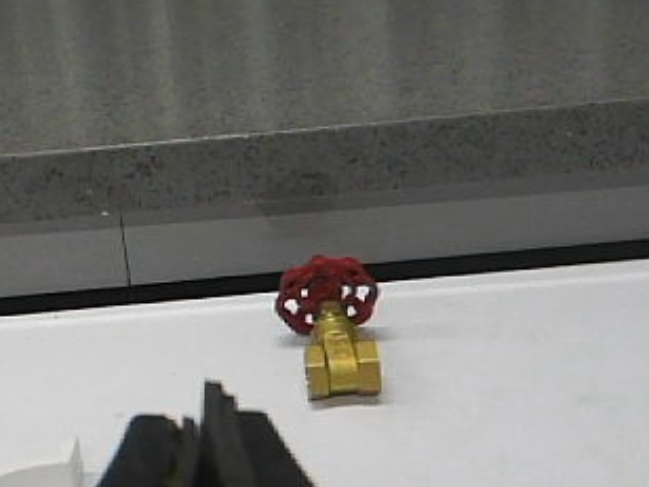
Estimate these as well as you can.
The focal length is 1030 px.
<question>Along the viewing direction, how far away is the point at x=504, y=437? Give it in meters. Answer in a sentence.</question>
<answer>The point at x=504, y=437 lies at roughly 0.459 meters from the camera.</answer>
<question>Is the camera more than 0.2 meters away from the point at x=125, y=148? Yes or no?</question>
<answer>yes</answer>
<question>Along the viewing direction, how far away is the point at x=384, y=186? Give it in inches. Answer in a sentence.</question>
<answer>In this image, the depth of the point at x=384, y=186 is roughly 22.7 inches.</answer>
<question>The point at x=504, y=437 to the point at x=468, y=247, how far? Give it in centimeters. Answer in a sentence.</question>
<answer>Going straight from the point at x=504, y=437 to the point at x=468, y=247 covers 16.6 centimeters.</answer>
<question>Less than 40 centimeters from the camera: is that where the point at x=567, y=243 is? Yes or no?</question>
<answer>no</answer>
